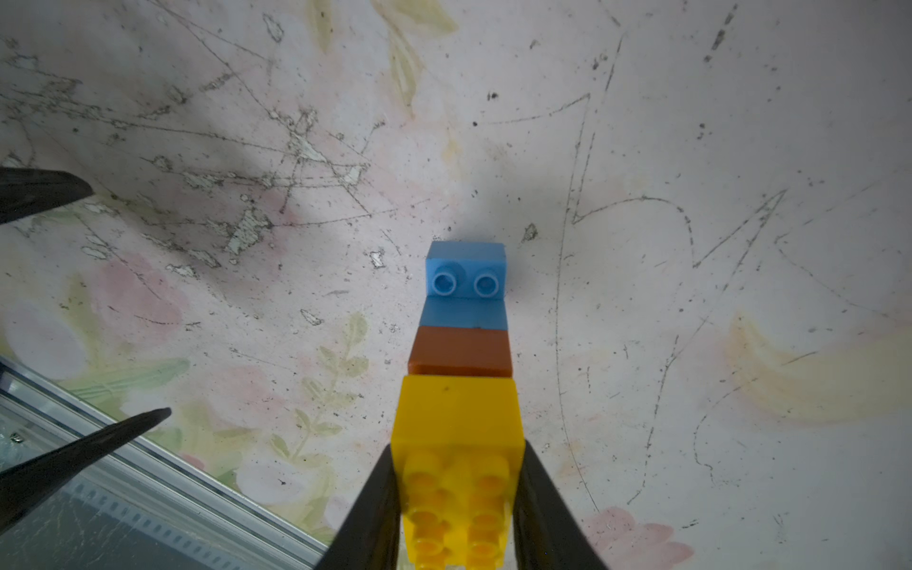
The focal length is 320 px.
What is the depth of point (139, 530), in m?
0.323
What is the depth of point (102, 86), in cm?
16.2
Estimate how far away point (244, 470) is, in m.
0.279
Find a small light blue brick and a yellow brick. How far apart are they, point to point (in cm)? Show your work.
Small light blue brick: at (463, 266), depth ~ 12.3 cm
Yellow brick: at (457, 428), depth ~ 7.9 cm
Offset in the image plane ~ 3.9 cm
Depth offset = 12.3 - 7.9 = 4.4 cm
Straight-line distance = sqrt(offset in the image plane**2 + depth offset**2) = sqrt(3.9**2 + 4.4**2) = 5.9 cm
